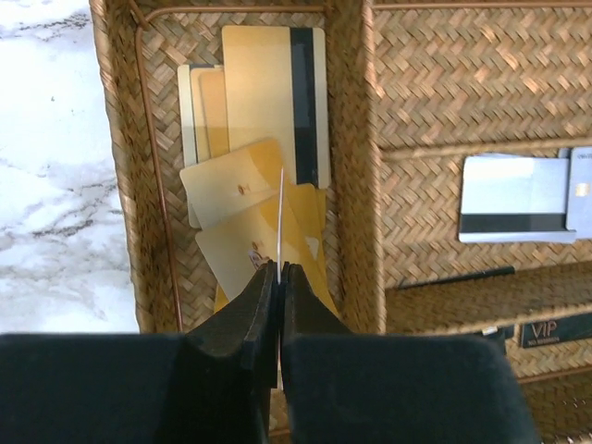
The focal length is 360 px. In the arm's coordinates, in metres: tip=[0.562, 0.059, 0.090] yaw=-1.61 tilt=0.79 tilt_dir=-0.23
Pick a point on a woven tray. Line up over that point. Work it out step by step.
Woven tray: pixel (437, 83)
Where the gripper would land: (268, 250)
Error right in the picture ≈ 0.100 m
Error up in the picture ≈ 0.095 m
Picture right, in the arm's axes = (cos(yaw), sin(yaw)) = (cos(-1.61), sin(-1.61)) = (-0.039, -0.999)
Picture up, in the arm's axes = (-sin(yaw), cos(yaw)) = (0.999, -0.039)
Move = error right × picture right + error up × picture up = 0.100 × (-0.039, -0.999) + 0.095 × (0.999, -0.039) = (0.091, -0.104) m
Goal = tip + move = (0.562, 0.059) + (0.091, -0.104) = (0.653, -0.045) m
Distance to move = √(0.091² + (-0.104)²) = 0.138 m
Lined up before the move (within 0.02 m)? 0.138 ≥ 0.02, so no
